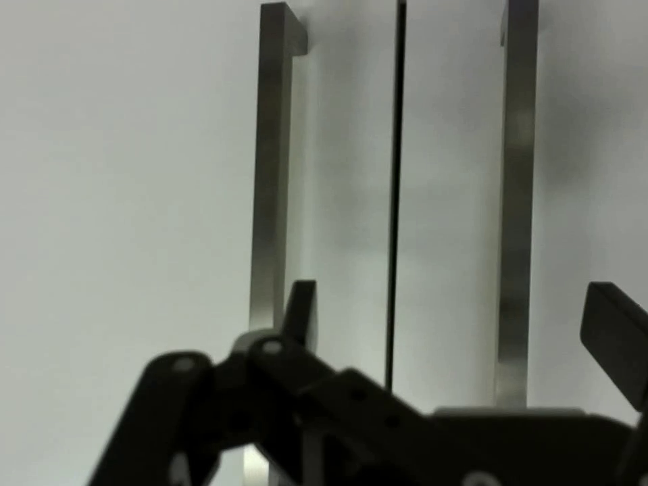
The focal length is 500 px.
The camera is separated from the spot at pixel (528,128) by 19.9 cm.
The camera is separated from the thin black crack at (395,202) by 25.1 cm.
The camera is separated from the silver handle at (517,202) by 19.8 cm.
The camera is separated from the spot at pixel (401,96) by 25.1 cm.
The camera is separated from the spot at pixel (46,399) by 29.5 cm.
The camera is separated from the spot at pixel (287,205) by 26.4 cm.
